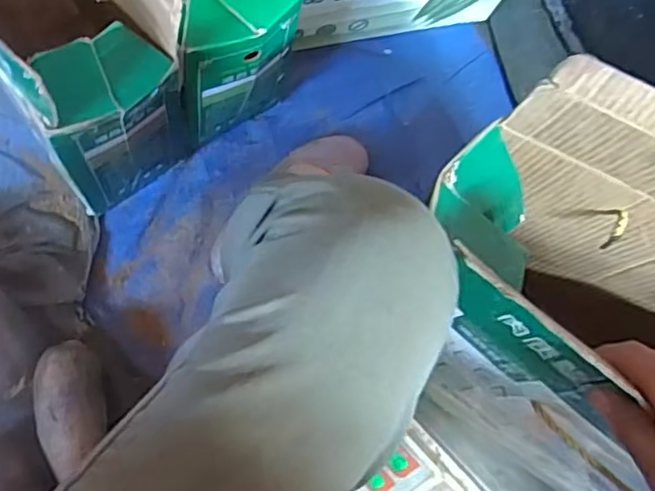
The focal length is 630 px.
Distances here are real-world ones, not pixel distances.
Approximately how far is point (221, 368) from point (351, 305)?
73 mm

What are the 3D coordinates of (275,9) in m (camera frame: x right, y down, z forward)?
(-0.049, -0.220, 0.559)

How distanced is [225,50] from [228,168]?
24.4 centimetres

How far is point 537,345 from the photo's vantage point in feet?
1.311

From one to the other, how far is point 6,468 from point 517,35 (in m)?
0.792

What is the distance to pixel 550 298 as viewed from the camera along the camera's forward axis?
69.7cm

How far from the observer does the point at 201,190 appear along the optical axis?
77.7cm

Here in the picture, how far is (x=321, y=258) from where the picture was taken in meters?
0.318

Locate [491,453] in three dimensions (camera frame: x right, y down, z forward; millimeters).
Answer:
(149, 189, 678)

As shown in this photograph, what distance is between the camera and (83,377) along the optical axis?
65.0cm

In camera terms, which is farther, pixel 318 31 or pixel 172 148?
pixel 318 31

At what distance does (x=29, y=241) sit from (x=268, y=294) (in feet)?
1.631

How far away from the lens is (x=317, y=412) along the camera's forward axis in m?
0.315

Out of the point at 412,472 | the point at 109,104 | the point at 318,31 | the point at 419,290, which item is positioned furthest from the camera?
the point at 318,31

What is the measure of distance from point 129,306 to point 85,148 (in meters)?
0.241

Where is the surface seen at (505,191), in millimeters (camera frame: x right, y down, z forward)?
(129, -45, 498)

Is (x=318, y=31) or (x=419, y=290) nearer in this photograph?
(x=419, y=290)

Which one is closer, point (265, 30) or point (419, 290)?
point (419, 290)

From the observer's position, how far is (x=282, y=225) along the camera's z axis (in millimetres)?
350

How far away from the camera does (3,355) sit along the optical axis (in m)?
0.638

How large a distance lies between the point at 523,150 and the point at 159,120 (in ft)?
1.111

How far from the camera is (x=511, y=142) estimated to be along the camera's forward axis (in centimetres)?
48.3

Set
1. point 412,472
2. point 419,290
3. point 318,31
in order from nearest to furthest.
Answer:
point 419,290, point 412,472, point 318,31
